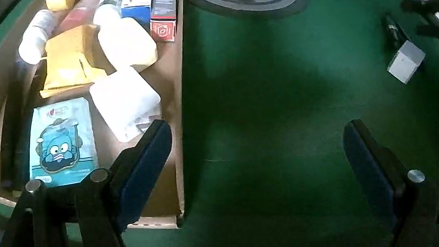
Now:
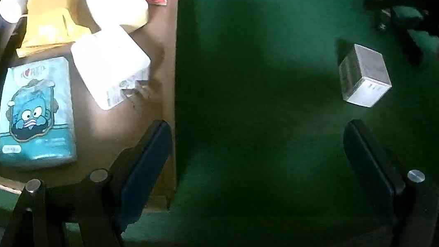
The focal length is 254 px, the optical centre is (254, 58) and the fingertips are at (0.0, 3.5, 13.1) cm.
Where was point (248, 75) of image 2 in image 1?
[253, 104]
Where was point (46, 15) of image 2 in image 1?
[64, 58]
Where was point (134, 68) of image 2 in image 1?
[146, 105]
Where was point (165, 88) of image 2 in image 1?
[175, 119]
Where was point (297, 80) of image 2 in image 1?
[300, 105]
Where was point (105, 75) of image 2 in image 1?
[121, 111]
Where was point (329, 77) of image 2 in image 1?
[333, 99]
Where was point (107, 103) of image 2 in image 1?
[125, 137]
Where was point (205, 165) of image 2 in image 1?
[215, 185]
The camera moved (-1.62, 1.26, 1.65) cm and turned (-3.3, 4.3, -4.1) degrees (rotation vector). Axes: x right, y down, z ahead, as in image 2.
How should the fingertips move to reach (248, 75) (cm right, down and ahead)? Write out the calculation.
In image 1: (253, 104)
Lens distortion: small
Corrected for the turn = (253, 104) rotated by (3.3, -4.3, 4.1) degrees = (231, 88)
Parallax in x = 231 − 248 = -17 px
Pixels from centre = 231 − 254 = -23 px
Depth = (focal length × move right − pixels from centre × move ahead) ÷ parallax = (254 × (-1.62) − (-23) × 1.65) ÷ (-17) = (-411.48 − (-37.95)) ÷ (-17) = -373.53 ÷ (-17) = 22.0 cm
Right of the camera = (x − centre x) × depth ÷ focal length = (248 − 254) × 22.0 ÷ 254 = -0.5 cm
Down from the camera = (y − centre y) × depth ÷ focal length = (75 − 58) × 22.0 ÷ 254 = 1.5 cm
Offset = (right, down, depth) − fingertips = (-0.5, 1.5, 22.0) − (0.0, 3.5, 13.1) = (-0.5, -2.0, 8.9) cm
Between the fingers? no
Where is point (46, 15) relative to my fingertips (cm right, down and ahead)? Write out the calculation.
In image 1: (64, 58)
Lens distortion: too large to triangulate
Estimated depth ≈ 15.1 cm
Right of the camera ≈ -16.6 cm
Down from the camera ≈ -3.4 cm
Offset = (right, down, depth) − fingertips = (-16.6, -3.4, 15.1) − (0.0, 3.5, 13.1) = (-16.6, -6.9, 2.0) cm
Between the fingers? no
